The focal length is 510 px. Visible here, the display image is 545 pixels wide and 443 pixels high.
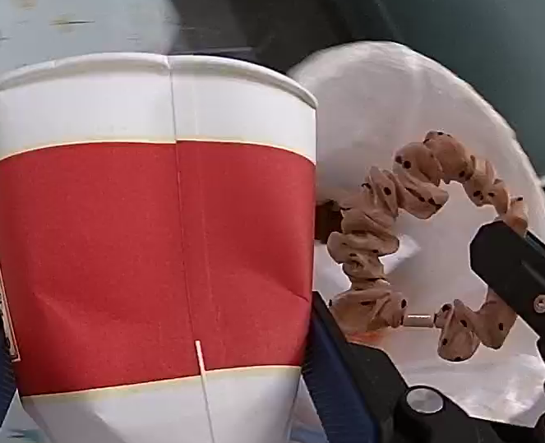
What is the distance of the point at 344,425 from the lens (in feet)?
0.299

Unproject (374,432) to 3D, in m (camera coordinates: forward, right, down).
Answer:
(0.079, 0.019, 0.035)

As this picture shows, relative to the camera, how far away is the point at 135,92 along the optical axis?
9.7 cm

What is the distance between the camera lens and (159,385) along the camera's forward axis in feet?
0.310

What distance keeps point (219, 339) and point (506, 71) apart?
0.557 metres

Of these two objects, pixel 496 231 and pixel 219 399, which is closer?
pixel 219 399

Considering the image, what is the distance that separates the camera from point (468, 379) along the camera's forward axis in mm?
306

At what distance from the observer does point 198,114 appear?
0.334ft

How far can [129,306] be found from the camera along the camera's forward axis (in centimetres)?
9.3

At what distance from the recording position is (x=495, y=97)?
1.760 ft

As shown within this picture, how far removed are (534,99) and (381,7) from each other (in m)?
0.228

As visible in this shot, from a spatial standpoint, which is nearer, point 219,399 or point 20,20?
point 219,399

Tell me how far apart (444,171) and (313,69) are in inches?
5.51

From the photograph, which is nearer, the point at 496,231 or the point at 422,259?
the point at 496,231

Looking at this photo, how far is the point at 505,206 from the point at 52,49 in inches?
9.66

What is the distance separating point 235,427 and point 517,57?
0.580m

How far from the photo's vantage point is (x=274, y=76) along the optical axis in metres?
0.112

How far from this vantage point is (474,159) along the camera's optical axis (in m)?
0.165

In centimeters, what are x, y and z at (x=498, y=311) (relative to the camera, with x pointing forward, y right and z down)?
(16.1, 7.9, 3.2)

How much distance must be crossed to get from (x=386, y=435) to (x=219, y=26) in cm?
89.7

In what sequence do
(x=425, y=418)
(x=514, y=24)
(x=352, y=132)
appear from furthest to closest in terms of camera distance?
(x=514, y=24), (x=352, y=132), (x=425, y=418)

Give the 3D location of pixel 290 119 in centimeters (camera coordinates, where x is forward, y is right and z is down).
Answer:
(11.5, 0.4, -2.3)

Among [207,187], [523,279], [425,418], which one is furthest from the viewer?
[523,279]
